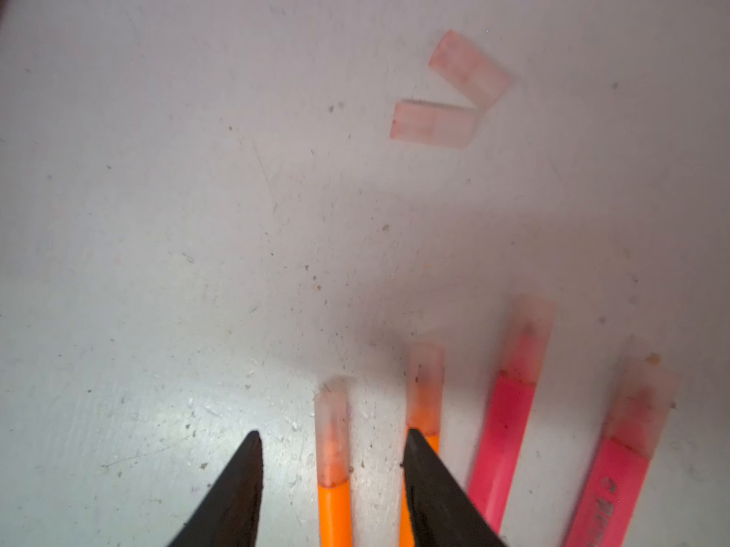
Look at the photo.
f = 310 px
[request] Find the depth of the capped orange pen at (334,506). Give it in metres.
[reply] 0.138m
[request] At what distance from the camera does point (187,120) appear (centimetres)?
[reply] 15.2cm
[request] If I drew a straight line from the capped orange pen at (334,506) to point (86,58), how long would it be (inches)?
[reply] 10.0in
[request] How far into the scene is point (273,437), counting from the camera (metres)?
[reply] 0.149m
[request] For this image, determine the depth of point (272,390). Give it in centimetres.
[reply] 15.0cm
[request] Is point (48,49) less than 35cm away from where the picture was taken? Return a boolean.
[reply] true
